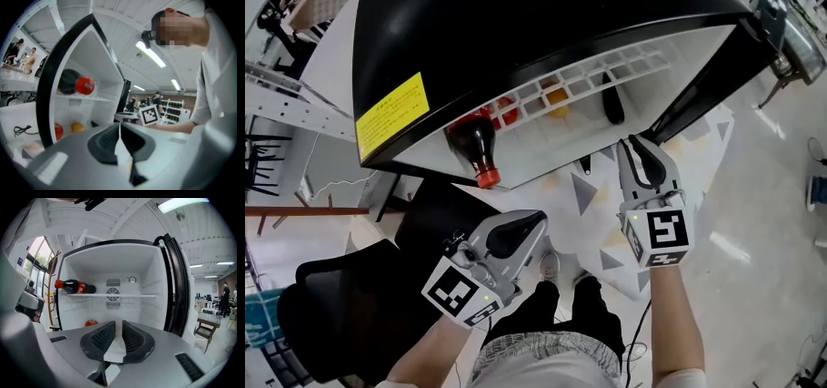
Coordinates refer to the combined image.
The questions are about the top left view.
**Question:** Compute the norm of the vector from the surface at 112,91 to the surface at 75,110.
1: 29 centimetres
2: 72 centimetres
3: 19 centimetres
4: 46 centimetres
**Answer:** 1

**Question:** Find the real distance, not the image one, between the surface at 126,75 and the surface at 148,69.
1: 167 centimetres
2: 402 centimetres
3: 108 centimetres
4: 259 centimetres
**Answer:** 1

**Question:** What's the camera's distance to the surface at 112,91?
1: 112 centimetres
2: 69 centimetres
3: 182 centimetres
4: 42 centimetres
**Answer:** 4

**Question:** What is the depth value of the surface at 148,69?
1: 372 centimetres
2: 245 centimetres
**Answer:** 2

